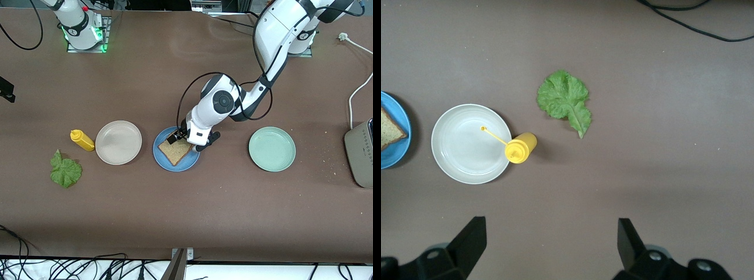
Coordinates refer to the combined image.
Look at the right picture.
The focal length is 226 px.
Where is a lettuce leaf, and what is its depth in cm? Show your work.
Pixel: (564, 101)
Opposite edges: (543, 82), (591, 117)
Apparent span = √((591 - 543)² + (117 - 82)²) = 59 px
Real span ≈ 14.6 cm
Depth = focal length × real span / apparent span = 226 × 14.6 / 59 = 55.9 cm
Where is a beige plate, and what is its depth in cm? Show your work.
Pixel: (451, 164)
Opposite edges: (466, 183), (474, 104)
Apparent span = √((474 - 466)² + (183 - 104)²) = 79 px
Real span ≈ 19.7 cm
Depth = focal length × real span / apparent span = 226 × 19.7 / 79 = 56.4 cm
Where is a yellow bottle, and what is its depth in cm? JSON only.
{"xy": [521, 146], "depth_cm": 42.5}
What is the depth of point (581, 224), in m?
0.61
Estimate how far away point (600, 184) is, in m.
0.59
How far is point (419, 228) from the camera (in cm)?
60.3
